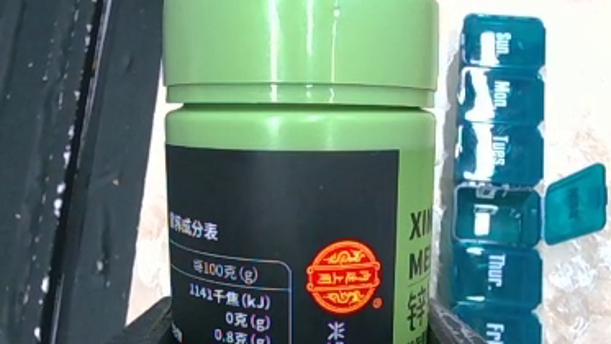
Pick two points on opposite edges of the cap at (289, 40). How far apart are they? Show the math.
Physical size ≈ 4.5 cm
Edges: (164, 39), (437, 43)
Size in pixels = √((437 - 164)² + (43 - 39)²) = 273 px
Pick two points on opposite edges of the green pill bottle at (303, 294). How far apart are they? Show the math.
Physical size ≈ 4.5 cm
Edges: (172, 294), (428, 294)
Size in pixels = 428 - 172 = 256 px
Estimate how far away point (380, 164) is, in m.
0.100
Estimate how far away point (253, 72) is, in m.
0.096
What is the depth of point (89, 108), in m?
0.342
